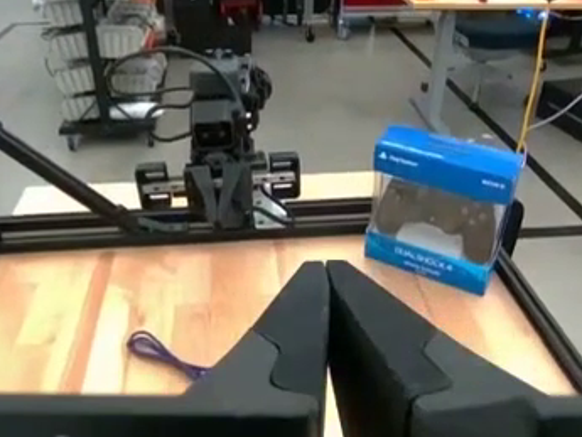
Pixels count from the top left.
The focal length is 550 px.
Can you tell how far the spot at pixel x=540, y=338 is from the camera, in inches? Leave out the unit.
25.8
Which of the spot at pixel x=169, y=339 and the spot at pixel x=356, y=151 is at the front, depth-wise?
spot at pixel x=169, y=339
Any idea how far the spot at pixel x=456, y=329 is from the spot at pixel x=356, y=151, in inches? Leave out the unit.
78.9
How far into the scene is the spot at pixel x=449, y=2, counting from the camera, in inches? Leave out the unit.
88.8
Please compute the straight-line distance between the spot at pixel x=449, y=2 and the spot at pixel x=540, y=338. I need it in inches. Leave out the unit.
76.6
